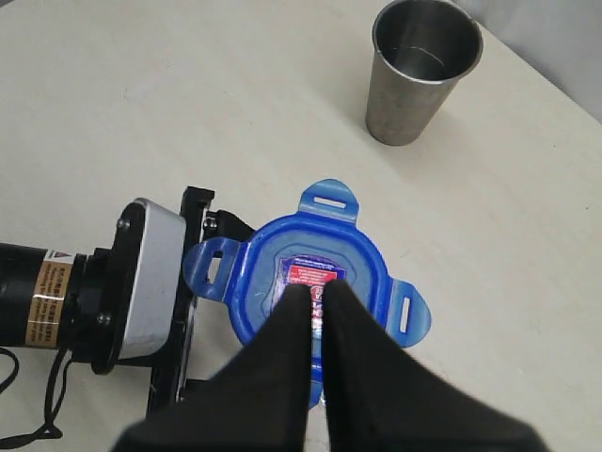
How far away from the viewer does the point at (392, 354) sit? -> 8.0 centimeters.
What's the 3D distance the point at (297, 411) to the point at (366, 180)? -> 40.8 centimeters.
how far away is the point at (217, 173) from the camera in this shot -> 45.7 centimeters.
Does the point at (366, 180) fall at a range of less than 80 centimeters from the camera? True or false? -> True.
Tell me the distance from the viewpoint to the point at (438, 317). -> 41.6 centimeters.
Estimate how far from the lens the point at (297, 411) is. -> 6.5 centimeters.
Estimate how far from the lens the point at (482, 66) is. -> 52.3 centimeters.
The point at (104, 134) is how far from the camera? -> 46.7 centimeters.
